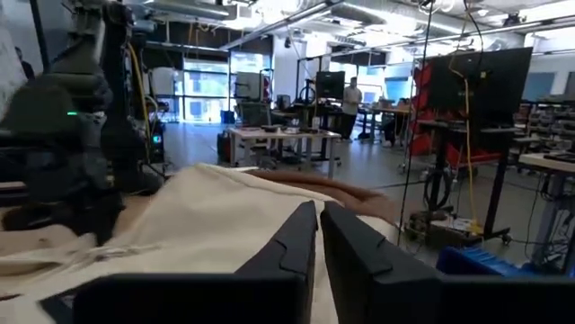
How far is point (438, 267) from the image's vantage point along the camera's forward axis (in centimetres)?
129.6

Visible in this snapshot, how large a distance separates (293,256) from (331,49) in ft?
18.54

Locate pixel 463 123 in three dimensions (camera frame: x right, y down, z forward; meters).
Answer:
(1.424, -0.323, 2.357)

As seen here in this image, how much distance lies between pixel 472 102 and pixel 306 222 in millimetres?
2664

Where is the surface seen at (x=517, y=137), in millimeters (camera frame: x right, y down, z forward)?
(1913, -218, 2403)

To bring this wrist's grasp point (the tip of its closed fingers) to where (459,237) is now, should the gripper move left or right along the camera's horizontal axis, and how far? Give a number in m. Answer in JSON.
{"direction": "right", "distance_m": 1.424}

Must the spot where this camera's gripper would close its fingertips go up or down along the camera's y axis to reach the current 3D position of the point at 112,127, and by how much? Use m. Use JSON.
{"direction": "up", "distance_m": 0.095}

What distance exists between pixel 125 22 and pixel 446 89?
2495 millimetres

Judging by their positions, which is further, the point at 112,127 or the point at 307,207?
the point at 112,127

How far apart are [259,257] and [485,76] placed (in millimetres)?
2732

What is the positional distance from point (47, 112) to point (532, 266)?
116.01 inches

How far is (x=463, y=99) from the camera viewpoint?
2290 millimetres

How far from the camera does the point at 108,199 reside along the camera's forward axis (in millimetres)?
422

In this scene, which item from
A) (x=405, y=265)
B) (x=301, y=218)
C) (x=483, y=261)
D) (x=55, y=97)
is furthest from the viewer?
(x=483, y=261)

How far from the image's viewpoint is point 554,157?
206.2 centimetres

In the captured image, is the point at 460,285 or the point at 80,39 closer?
the point at 460,285

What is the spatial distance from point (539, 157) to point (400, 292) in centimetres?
270.9

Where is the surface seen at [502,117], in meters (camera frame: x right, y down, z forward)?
(1.690, -0.362, 2.275)

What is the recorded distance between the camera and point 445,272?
127.1 centimetres

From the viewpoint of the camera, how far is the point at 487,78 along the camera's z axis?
222.2cm

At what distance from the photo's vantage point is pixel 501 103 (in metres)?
2.22

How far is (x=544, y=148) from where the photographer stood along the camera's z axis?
232.4cm

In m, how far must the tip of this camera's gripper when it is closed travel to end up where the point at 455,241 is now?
2.80

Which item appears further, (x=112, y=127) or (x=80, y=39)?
(x=112, y=127)

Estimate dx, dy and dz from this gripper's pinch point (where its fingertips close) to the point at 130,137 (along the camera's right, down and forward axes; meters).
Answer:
(-0.352, -0.075, 0.519)

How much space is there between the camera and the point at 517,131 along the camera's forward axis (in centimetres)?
234.4

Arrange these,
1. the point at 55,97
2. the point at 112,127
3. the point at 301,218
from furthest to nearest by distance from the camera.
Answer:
the point at 112,127 → the point at 55,97 → the point at 301,218
